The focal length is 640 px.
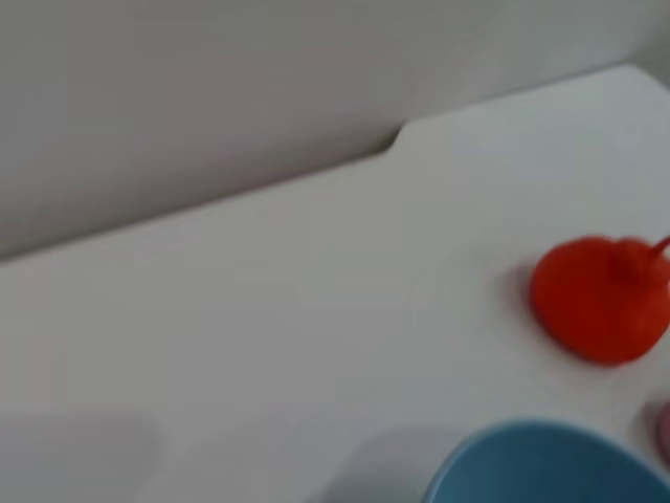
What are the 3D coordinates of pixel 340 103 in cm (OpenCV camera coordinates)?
(0.9, -10.4, 43.8)

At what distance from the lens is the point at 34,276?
32.1 cm

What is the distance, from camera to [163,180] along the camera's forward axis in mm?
387

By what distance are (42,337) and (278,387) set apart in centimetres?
11.4

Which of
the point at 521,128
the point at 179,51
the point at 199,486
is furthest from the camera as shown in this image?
the point at 521,128

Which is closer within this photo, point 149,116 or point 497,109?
point 149,116

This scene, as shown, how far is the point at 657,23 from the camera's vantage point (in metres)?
0.71

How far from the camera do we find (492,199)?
482 millimetres

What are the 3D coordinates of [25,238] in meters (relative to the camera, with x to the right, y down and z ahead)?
(-0.165, -0.009, 0.352)

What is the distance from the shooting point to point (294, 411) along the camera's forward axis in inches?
12.46

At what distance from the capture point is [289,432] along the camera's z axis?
30.8 centimetres

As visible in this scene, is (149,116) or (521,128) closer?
(149,116)

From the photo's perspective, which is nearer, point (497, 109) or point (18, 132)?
point (18, 132)

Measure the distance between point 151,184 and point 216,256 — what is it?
62 mm

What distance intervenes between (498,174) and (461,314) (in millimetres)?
160

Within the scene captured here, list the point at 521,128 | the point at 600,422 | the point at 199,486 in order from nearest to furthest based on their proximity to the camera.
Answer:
the point at 199,486, the point at 600,422, the point at 521,128

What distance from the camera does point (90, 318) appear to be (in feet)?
1.03

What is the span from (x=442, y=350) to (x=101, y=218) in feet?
0.70

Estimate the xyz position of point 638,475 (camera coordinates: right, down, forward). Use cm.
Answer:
(12.9, 9.2, 26.9)

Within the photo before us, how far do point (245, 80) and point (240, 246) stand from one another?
3.75 inches

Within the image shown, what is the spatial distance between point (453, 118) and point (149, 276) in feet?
1.02

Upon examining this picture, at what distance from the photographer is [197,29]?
0.32m

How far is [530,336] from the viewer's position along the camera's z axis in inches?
15.77
